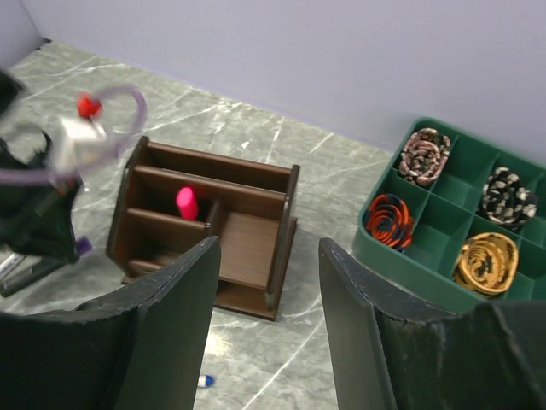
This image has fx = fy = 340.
Is a leftward sweep from the image centre the one that risks meeting the pink-capped marker at 186,202?
Answer:
Yes
If a hand at the photo's centre reaches for the pink-capped marker at 186,202, does it go right or left?
Answer:
Left
